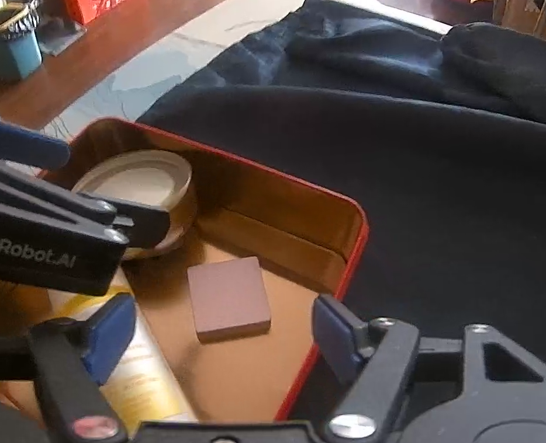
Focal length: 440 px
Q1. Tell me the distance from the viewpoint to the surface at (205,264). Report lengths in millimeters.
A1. 270

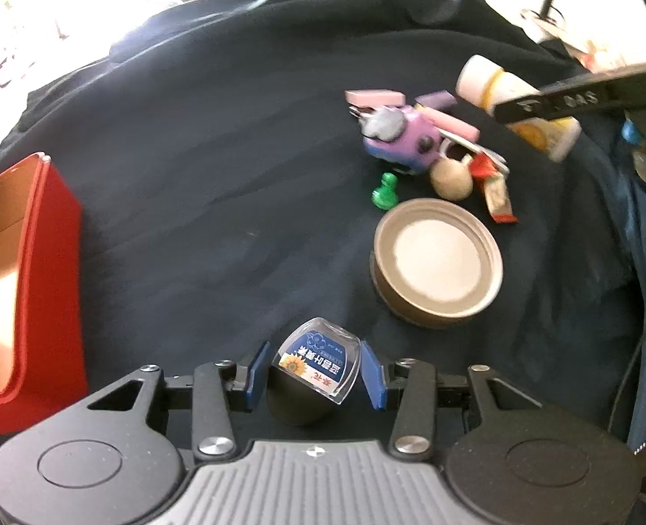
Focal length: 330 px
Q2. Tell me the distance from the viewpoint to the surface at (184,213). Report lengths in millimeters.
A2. 219

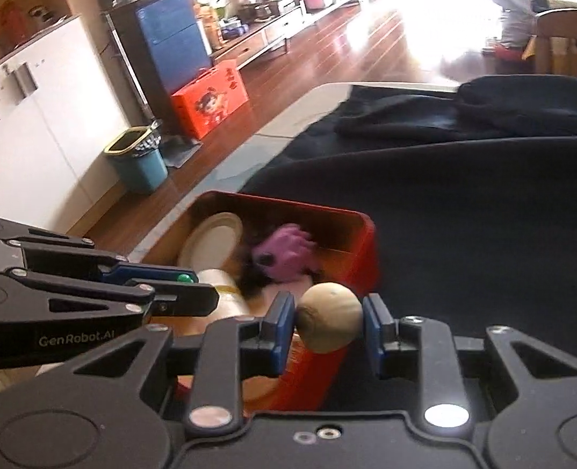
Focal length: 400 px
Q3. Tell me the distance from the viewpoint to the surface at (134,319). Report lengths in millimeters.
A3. 151

